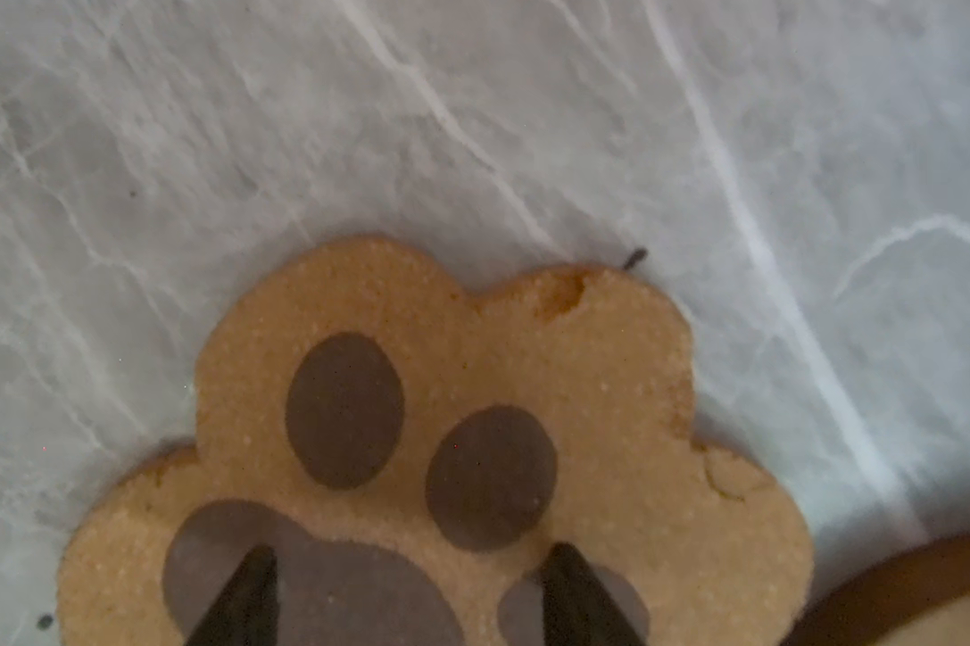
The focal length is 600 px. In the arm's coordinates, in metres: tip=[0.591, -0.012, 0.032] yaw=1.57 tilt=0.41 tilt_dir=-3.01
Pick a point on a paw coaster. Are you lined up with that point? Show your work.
Paw coaster: pixel (503, 343)
Spot straight below the gripper: (409, 555)
Offset right in the image ≈ 0.016 m
Offset up in the image ≈ 0.034 m
Image right, in the arm's axes = (cos(yaw), sin(yaw)) = (cos(1.57), sin(1.57)) = (0.001, 1.000)
Image up, in the arm's axes = (-sin(yaw), cos(yaw)) = (-1.000, 0.001)
Move = offset right · image right + offset up · image up = 0.016 · (0.001, 1.000) + 0.034 · (-1.000, 0.001) = (-0.034, 0.016) m
New position = tip + move = (0.591, -0.012) + (-0.034, 0.016) = (0.557, 0.004) m
Distance to move = √((-0.034)² + 0.016²) = 0.038 m
Lined up (within 0.02 m)? 0.038 ≥ 0.02, so no
